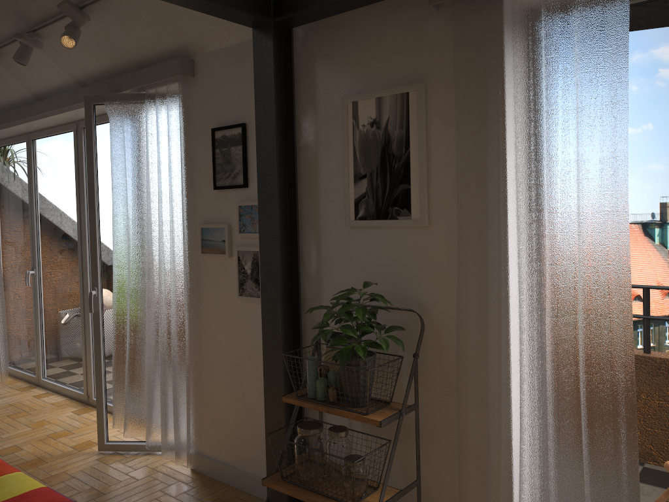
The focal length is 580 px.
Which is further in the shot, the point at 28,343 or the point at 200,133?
the point at 28,343

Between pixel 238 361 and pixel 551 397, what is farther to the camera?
pixel 238 361

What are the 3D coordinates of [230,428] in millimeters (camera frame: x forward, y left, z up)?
(3178, 572, -1109)

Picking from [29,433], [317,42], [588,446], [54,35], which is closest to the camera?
[588,446]

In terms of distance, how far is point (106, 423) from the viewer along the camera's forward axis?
144 inches

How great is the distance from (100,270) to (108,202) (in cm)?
43

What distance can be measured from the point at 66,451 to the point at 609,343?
3.34m

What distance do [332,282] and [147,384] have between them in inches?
60.1

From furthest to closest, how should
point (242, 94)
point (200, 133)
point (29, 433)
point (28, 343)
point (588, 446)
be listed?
point (28, 343) → point (29, 433) → point (200, 133) → point (242, 94) → point (588, 446)

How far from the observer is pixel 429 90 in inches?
91.2

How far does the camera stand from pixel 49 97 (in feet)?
14.2

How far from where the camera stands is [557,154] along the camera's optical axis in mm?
1947

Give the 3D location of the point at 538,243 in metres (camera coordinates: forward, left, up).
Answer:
(2.05, -0.72, -0.06)

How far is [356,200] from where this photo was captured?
8.34 feet

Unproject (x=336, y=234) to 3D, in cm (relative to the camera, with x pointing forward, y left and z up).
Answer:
(265, -1, -4)

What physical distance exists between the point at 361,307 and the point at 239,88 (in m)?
1.46

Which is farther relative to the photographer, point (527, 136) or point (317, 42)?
point (317, 42)

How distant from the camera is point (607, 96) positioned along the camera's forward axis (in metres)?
1.89

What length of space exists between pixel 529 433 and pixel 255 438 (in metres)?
1.55

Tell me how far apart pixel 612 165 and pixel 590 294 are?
1.39 feet

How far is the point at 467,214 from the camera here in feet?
7.14

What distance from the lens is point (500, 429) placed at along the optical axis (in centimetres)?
210

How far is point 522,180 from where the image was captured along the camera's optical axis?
203 centimetres
